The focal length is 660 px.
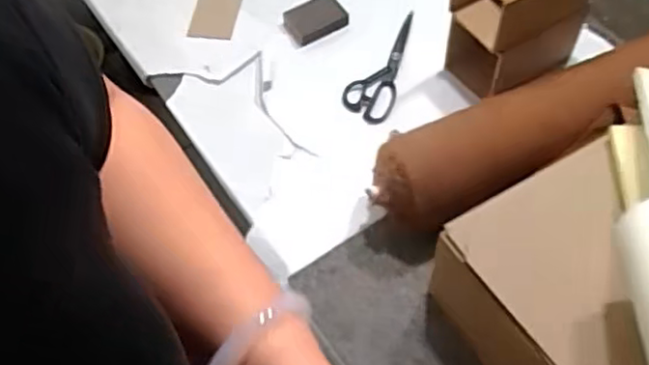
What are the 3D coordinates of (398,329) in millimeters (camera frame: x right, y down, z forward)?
(95, 190, 848)

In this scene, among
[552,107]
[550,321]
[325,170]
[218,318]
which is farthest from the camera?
[325,170]

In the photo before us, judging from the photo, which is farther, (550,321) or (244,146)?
(244,146)

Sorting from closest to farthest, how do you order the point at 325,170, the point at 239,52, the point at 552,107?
the point at 552,107
the point at 325,170
the point at 239,52

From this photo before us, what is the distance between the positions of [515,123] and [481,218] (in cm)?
23.4

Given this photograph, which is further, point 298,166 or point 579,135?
point 298,166

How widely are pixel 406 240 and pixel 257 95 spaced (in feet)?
1.143

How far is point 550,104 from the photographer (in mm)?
906

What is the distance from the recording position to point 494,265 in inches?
28.41

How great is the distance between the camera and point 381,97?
1.050 m

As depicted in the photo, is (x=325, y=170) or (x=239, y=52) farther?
(x=239, y=52)

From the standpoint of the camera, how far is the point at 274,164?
3.280ft

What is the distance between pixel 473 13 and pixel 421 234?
1.122 ft

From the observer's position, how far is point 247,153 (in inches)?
39.41

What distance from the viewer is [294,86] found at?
1.077 metres

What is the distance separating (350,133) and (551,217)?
0.397 meters

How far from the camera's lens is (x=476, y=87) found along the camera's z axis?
1058mm

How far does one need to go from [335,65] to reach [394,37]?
0.108 m

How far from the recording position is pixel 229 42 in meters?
1.122

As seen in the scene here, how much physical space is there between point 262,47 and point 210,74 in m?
0.100

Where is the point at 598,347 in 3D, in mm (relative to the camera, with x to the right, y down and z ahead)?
(281, 169, 677)

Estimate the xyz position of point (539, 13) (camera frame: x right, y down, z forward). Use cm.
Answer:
(30.2, -23.8, 93.0)

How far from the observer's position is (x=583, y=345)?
2.238 ft
